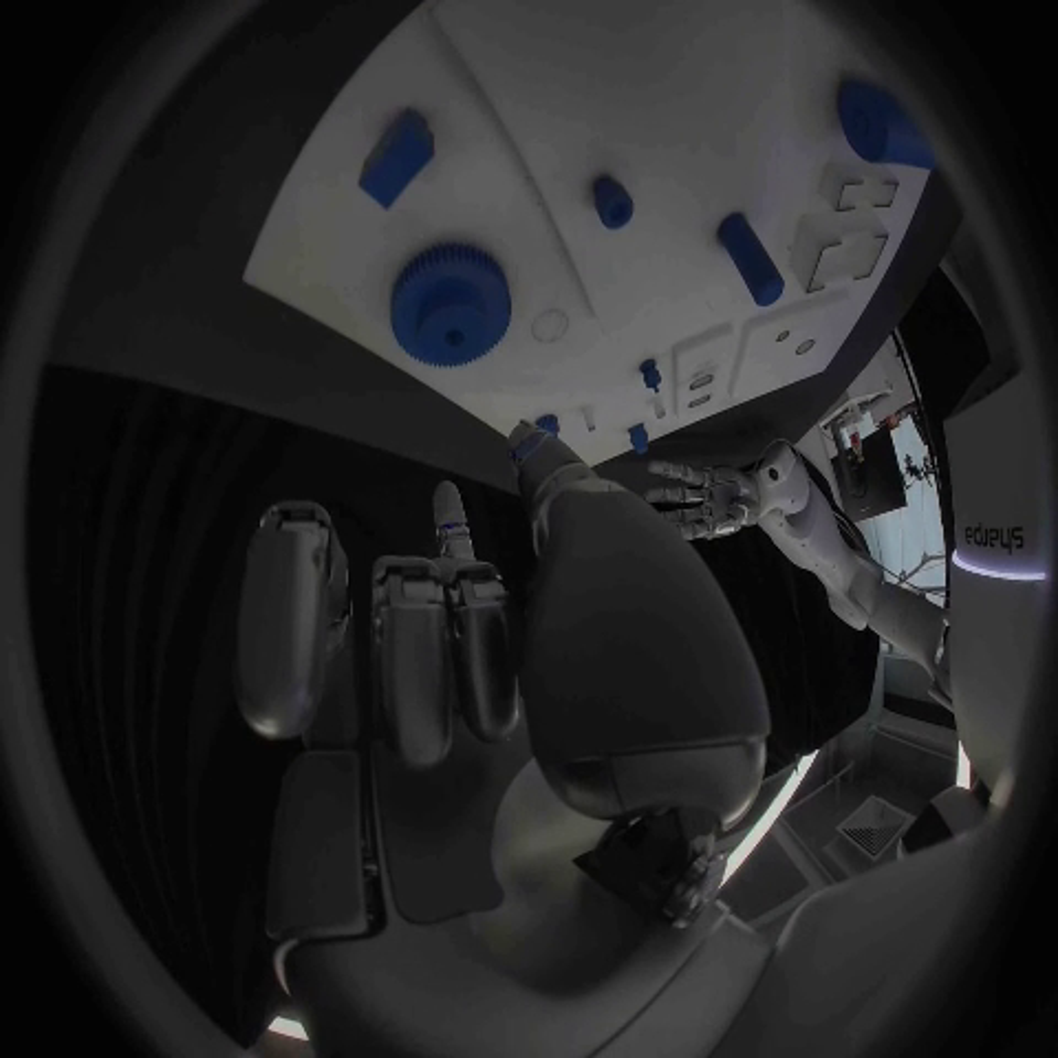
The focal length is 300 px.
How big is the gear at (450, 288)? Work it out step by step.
Physical size ≈ 5.2 cm
Opposite edges: (450, 243), (450, 366)
Size in pixels = 366 - 243 = 123 px
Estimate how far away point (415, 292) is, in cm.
11.1
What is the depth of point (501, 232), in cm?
10.8
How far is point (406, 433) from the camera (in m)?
0.235
